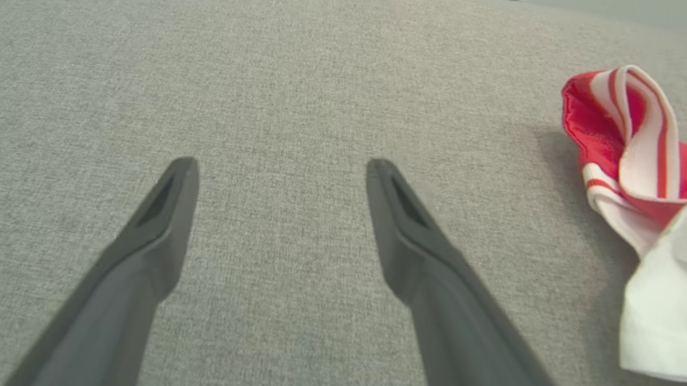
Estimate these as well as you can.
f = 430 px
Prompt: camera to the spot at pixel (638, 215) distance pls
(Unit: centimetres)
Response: 19.7 cm.

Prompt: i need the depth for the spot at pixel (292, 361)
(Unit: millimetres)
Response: 146 mm.

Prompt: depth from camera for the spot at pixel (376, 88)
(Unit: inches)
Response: 9.6 in.

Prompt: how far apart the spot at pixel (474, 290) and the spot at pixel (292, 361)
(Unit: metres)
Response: 0.087 m.

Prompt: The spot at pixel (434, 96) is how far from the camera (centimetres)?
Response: 25.0 cm.

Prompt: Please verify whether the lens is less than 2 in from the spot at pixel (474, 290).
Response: No.

